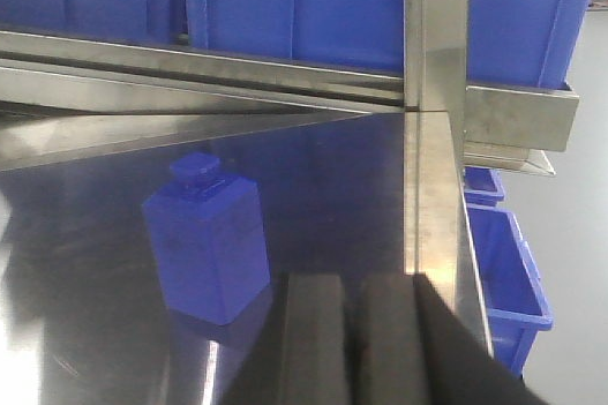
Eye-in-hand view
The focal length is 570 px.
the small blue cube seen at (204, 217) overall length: 9.3 cm
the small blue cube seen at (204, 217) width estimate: 6.0 cm
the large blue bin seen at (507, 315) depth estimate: 96.5 cm
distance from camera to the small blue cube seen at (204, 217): 29.6 cm
